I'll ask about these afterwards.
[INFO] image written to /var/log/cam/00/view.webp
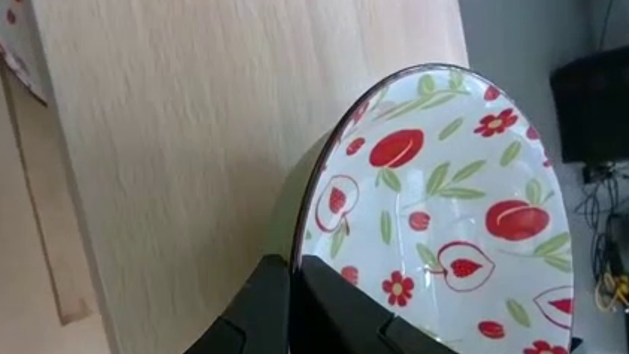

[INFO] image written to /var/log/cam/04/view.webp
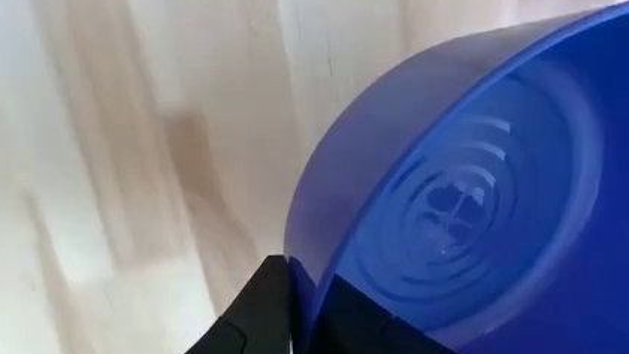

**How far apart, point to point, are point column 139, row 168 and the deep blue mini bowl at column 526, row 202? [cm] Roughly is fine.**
Roughly 11 cm

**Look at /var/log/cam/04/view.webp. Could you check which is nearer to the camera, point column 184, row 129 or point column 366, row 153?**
Point column 366, row 153

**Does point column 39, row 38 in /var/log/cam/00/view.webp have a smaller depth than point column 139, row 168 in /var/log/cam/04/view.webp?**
Yes

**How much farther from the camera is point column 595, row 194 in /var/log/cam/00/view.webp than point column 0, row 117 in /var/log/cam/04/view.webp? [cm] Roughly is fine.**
266 cm

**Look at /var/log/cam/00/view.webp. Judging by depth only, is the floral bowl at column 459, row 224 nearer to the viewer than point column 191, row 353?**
No

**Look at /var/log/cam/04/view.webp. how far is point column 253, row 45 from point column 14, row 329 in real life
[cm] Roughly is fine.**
Roughly 12 cm

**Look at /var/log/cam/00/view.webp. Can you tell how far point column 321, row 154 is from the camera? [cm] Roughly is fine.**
Roughly 11 cm

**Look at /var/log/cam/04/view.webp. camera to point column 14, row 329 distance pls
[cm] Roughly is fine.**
Roughly 14 cm

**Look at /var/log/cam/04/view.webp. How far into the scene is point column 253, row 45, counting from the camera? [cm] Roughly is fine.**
Roughly 15 cm

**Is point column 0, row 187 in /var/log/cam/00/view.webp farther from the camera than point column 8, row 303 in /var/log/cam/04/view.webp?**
Yes

